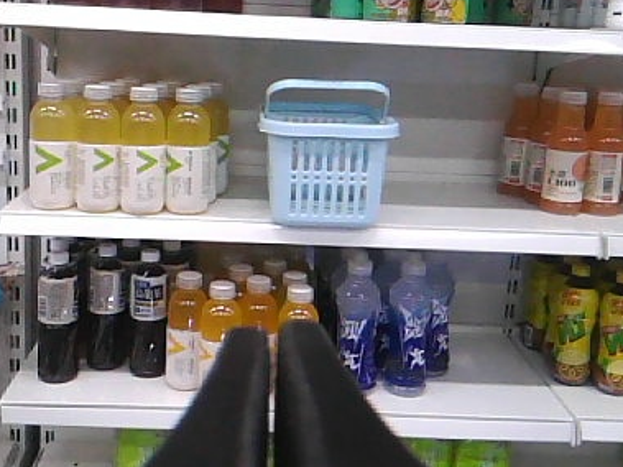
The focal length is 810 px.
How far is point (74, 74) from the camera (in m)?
1.463
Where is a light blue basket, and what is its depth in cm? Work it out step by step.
Position in the image: (327, 152)
Endpoints: (267, 153), (387, 153)
Size in pixels = 387 − 267 = 120 px
Physical size ≈ 16.5 cm
Distance = focal length × physical size ÷ size in pixels = 810 × 16.5 ÷ 120 = 111.4 cm
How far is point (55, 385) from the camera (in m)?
1.270
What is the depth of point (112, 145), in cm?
114.9
